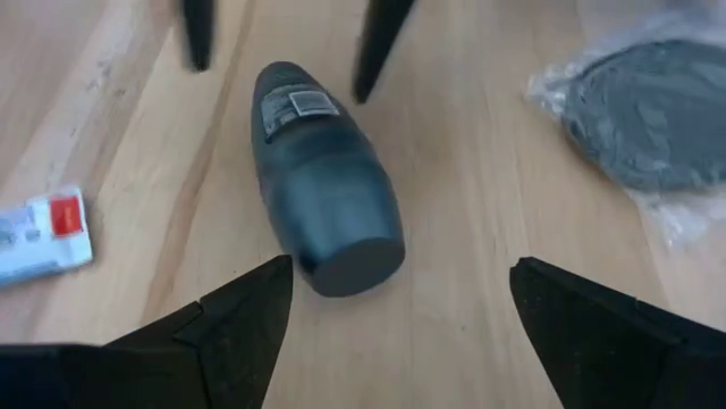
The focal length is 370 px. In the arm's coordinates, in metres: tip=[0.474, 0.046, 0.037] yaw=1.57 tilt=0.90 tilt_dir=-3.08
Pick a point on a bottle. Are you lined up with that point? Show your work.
Bottle: at (329, 216)
Going straight down, the gripper lands at: (399, 299)
Gap right in the image ≈ -0.020 m
Gap up in the image ≈ 0.012 m
Image right, in the arm's axes = (cos(yaw), sin(yaw)) = (cos(1.57), sin(1.57)) = (0.001, 1.000)
Image up, in the arm's axes = (-sin(yaw), cos(yaw)) = (-1.000, 0.001)
Move = gap right × image right + gap up × image up = -0.020 × (0.001, 1.000) + 0.012 × (-1.000, 0.001) = (-0.012, -0.020) m
Target = tip + move = (0.474, 0.046) + (-0.012, -0.020) = (0.462, 0.026) m
Length of the move = √((-0.012)² + (-0.020)²) = 0.023 m
Lined up (within 0.02 m)? 0.023 ≥ 0.02, so no
